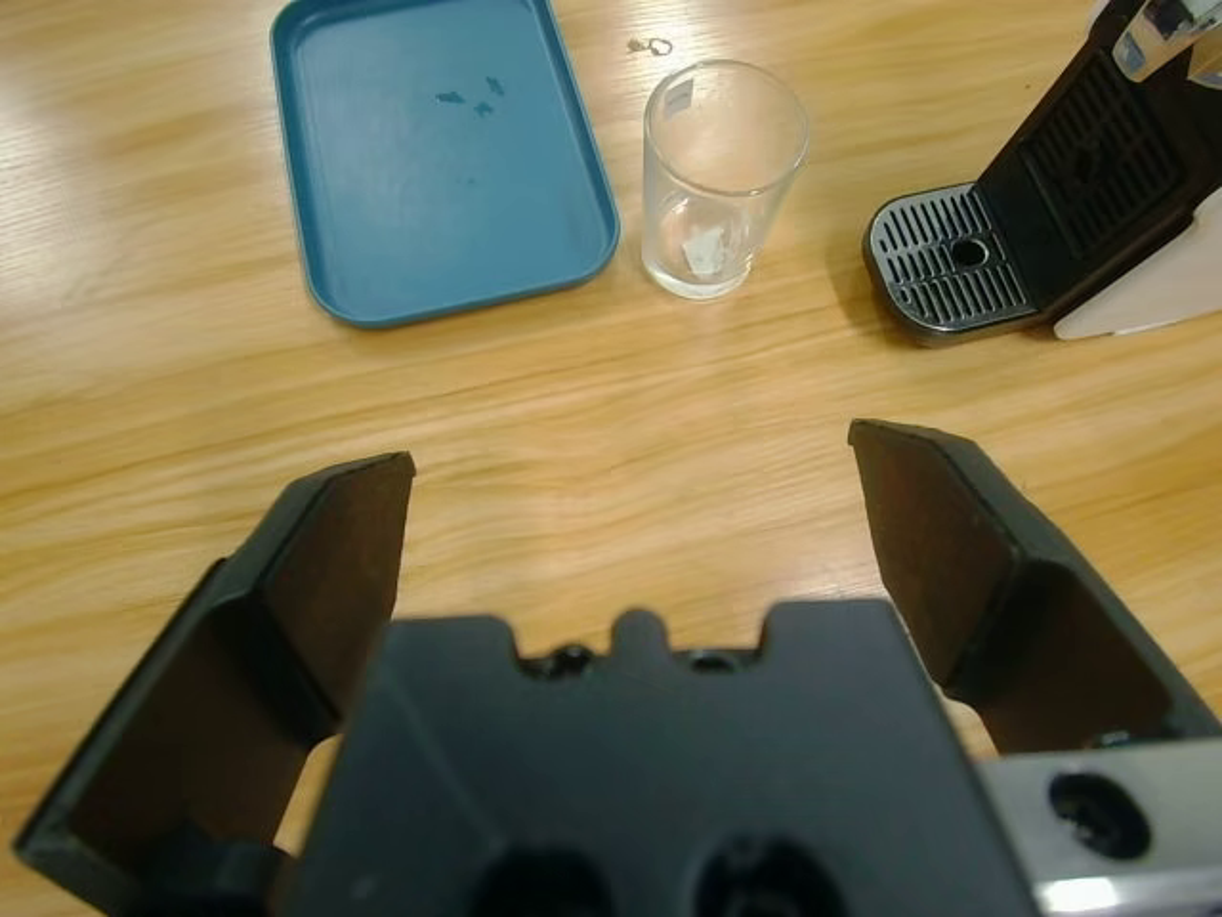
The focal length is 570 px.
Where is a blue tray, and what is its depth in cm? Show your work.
Location: (447, 176)
Endpoints: (288, 171), (586, 124)
Size in the image = sqrt((586 - 288)^2 + (171 - 124)^2) = 302 px
Real size: about 17.1 cm
Distance from the camera = focal length * real size / size in the image = 570 * 17.1 / 302 = 32.3 cm
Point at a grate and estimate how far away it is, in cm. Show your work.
Location: (1100, 161)
Endpoints: (1045, 197), (1146, 112)
Size in the image = sqrt((1146 - 1045)^2 + (197 - 112)^2) = 132 px
Real size: about 5.5 cm
Distance from the camera = focal length * real size / size in the image = 570 * 5.5 / 132 = 23.8 cm
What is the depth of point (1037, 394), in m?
0.312
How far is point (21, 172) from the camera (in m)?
0.320
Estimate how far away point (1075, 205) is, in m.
0.259
